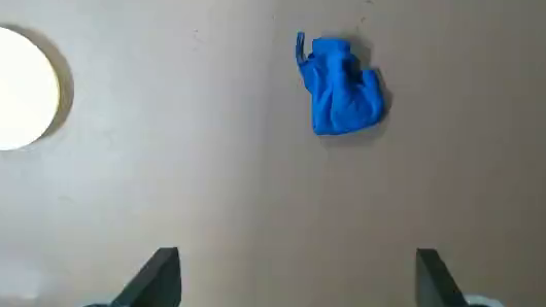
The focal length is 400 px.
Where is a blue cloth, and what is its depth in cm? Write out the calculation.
Position in the image: (347, 98)
Endpoints: (329, 39), (352, 131)
Size in pixels = √((352 - 329)² + (131 - 39)²) = 95 px
Actual size ≈ 13.7 cm
Distance = focal length × actual size / size in pixels = 400 × 13.7 / 95 = 57.7 cm
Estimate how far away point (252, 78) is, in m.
0.604
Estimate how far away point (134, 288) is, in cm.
11.0
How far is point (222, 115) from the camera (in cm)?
61.2
